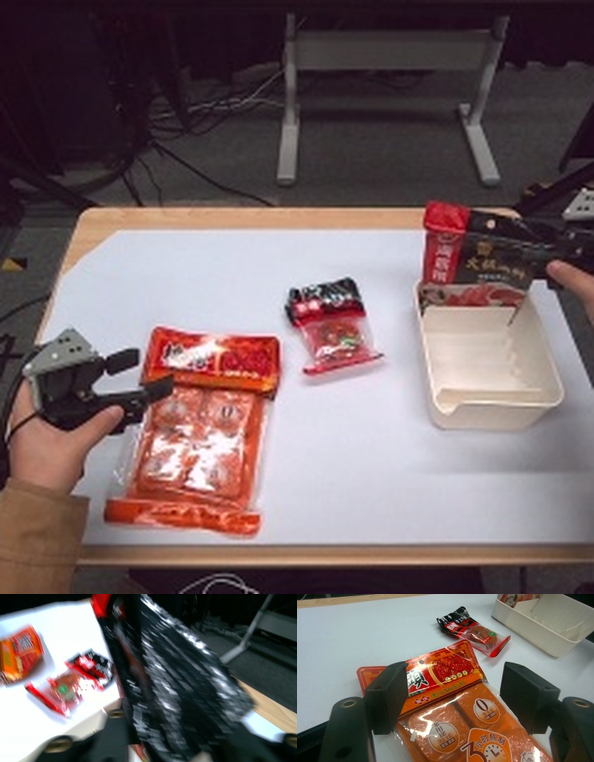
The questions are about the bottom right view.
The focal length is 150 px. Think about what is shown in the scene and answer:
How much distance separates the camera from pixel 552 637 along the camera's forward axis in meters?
0.334

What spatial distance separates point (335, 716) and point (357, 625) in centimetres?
28.6

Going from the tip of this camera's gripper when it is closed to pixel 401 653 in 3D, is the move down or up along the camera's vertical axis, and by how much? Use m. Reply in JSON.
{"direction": "up", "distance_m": 0.040}

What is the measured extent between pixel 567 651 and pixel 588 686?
83 mm

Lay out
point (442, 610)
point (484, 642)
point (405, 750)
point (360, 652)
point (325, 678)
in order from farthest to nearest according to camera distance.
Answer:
1. point (442, 610)
2. point (484, 642)
3. point (360, 652)
4. point (325, 678)
5. point (405, 750)

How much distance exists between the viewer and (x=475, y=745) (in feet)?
0.548

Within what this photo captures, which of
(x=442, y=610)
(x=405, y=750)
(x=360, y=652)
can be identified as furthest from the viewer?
(x=442, y=610)

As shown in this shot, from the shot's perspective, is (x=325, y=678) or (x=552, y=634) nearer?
(x=325, y=678)

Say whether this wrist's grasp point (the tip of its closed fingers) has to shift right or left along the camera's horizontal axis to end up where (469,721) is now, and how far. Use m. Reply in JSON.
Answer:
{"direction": "right", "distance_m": 0.025}

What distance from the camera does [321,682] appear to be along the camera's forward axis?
200 millimetres

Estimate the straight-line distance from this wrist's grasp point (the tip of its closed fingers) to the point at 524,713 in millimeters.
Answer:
52

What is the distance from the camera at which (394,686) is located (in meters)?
0.084

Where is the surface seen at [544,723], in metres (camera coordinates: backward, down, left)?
(-0.079, 0.024, -0.052)

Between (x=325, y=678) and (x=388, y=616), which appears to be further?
(x=388, y=616)

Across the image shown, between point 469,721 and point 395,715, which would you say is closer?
point 395,715

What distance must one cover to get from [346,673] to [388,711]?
18.2cm

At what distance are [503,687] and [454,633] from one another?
24.0 centimetres

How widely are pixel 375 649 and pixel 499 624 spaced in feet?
1.080

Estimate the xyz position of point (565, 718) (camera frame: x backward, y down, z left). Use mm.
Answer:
(-65, 17, -51)

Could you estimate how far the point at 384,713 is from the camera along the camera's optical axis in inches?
2.95

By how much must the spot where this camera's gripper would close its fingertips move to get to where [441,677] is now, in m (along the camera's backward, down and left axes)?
(-0.127, 0.004, 0.011)

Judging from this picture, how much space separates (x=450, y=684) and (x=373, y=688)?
0.531 ft

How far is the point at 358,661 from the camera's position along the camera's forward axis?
9.28 inches

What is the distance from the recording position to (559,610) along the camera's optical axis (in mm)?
413

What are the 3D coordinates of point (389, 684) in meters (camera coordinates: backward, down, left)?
(-0.079, 0.003, 0.029)

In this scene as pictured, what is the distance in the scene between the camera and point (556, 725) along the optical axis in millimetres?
70

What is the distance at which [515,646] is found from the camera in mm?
361
